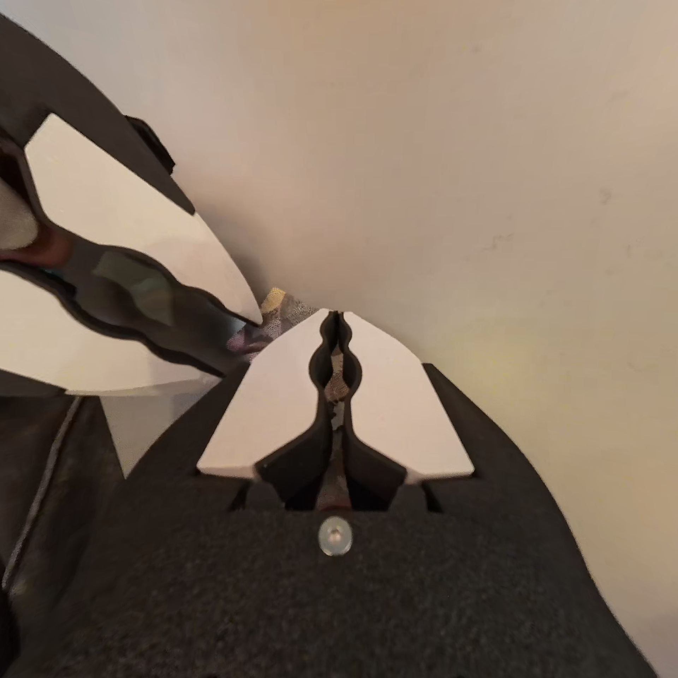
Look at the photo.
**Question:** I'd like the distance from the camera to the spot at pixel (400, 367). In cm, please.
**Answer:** approx. 9.3 centimetres

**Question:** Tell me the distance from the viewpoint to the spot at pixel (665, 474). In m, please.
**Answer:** approx. 0.135 metres

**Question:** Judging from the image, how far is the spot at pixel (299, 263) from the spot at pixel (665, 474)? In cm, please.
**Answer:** approx. 20.4 centimetres

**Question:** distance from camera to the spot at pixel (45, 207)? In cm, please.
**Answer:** approx. 8.1 centimetres

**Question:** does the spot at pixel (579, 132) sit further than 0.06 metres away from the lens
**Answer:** yes

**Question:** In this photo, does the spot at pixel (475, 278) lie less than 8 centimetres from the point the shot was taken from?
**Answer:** no

